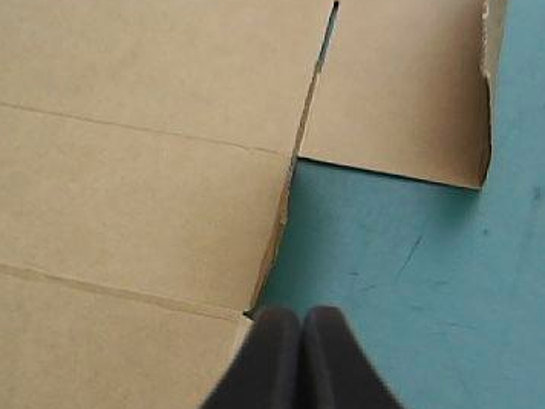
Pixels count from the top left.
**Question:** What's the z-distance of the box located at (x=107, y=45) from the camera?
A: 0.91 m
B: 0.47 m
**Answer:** B

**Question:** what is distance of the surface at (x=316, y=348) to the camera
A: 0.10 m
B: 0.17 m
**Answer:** A

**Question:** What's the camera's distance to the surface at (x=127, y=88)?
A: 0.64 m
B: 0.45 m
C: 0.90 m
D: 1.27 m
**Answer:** B

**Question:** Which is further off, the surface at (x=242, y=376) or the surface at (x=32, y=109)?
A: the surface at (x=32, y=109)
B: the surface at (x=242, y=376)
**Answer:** A

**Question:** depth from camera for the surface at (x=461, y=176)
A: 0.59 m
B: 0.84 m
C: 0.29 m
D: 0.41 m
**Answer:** D

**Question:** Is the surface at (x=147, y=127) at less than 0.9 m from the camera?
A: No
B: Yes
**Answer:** B

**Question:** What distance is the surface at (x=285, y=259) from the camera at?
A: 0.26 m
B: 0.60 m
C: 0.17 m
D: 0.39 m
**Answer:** D

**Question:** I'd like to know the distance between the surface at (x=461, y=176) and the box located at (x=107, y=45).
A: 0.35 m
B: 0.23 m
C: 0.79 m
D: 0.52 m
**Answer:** B

